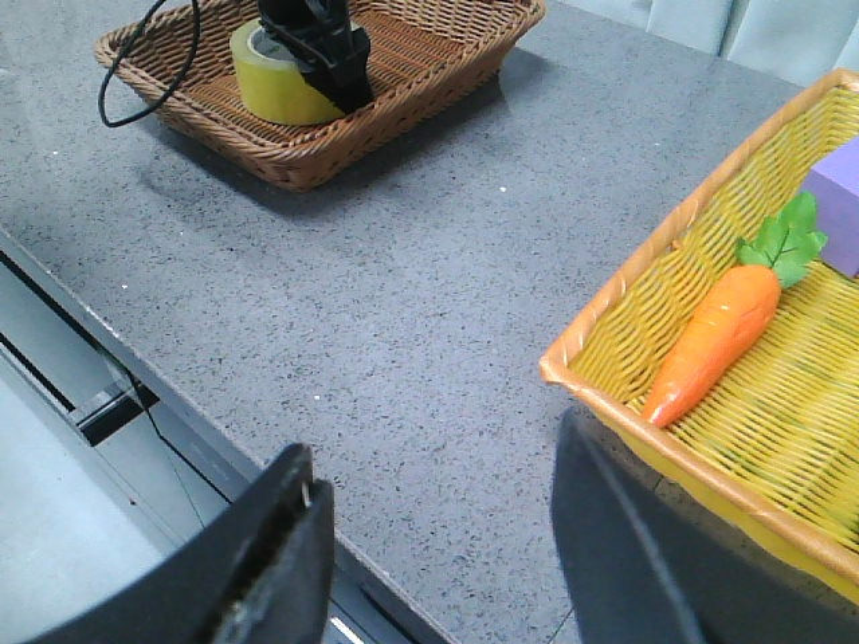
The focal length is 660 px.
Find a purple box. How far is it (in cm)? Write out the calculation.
Position in the image: (834, 177)
Edge pixels: (829, 153), (829, 264)
Span in the image = 264 − 153 = 111 px
Actual span ≈ 7.4 cm
Depth = focal length × actual span ÷ span in the image = 660 × 7.4 ÷ 111 = 44.0 cm
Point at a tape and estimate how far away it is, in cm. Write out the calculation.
Position in the image: (275, 93)
Edge pixels: (231, 38), (306, 124)
Span in the image = √((306 − 231)² + (124 − 38)²) = 114 px
Actual span ≈ 9.3 cm
Depth = focal length × actual span ÷ span in the image = 660 × 9.3 ÷ 114 = 53.8 cm
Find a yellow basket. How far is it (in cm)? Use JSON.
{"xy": [765, 452], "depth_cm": 36.1}
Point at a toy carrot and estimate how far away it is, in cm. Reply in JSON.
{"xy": [732, 315], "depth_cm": 38.5}
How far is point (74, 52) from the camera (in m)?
0.66
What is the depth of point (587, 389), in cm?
31.0
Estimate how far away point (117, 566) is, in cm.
114.3
